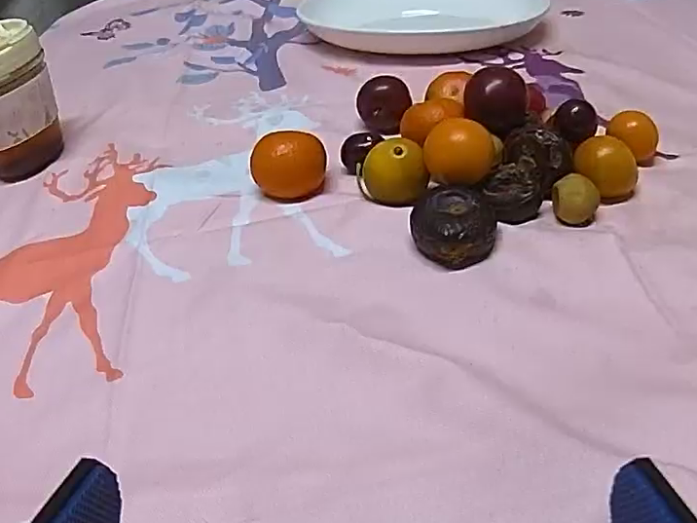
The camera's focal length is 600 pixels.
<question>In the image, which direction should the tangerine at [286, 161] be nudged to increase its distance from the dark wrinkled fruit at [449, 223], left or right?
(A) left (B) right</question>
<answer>A</answer>
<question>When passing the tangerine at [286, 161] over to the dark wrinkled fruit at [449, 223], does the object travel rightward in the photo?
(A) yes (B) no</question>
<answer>A</answer>
